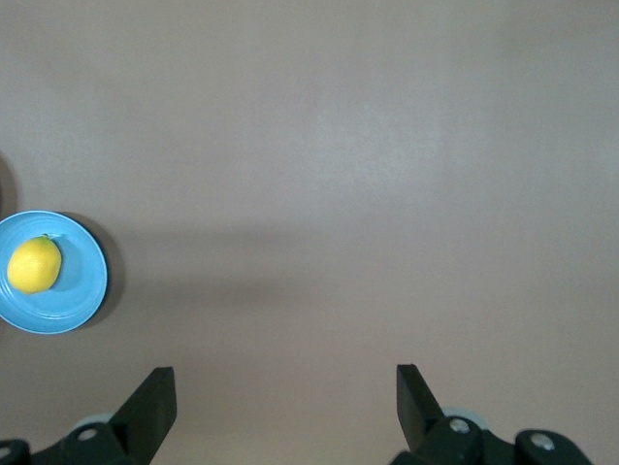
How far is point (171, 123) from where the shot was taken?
584 mm

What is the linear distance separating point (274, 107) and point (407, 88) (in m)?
0.210

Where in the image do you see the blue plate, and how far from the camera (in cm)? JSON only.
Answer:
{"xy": [57, 300], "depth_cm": 60.5}

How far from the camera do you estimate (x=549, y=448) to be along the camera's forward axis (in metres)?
0.091

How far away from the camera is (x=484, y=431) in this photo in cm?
10.2

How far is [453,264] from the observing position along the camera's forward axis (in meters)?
0.614

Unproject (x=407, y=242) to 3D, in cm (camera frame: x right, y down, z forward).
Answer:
(16.0, 1.6, 60.9)

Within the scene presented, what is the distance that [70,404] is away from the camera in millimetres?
635

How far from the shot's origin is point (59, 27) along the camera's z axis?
22.27 inches

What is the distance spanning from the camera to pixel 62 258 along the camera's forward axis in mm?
598

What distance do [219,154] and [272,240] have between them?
158 mm

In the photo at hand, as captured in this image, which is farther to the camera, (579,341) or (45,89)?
(579,341)

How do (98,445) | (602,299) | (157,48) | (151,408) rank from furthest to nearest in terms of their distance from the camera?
(602,299), (157,48), (151,408), (98,445)

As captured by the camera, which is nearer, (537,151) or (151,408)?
(151,408)

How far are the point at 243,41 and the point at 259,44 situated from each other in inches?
1.00

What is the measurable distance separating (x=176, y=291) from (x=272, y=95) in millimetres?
350

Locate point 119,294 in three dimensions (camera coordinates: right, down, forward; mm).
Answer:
(-311, 102, 614)

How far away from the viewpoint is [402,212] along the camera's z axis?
0.603m
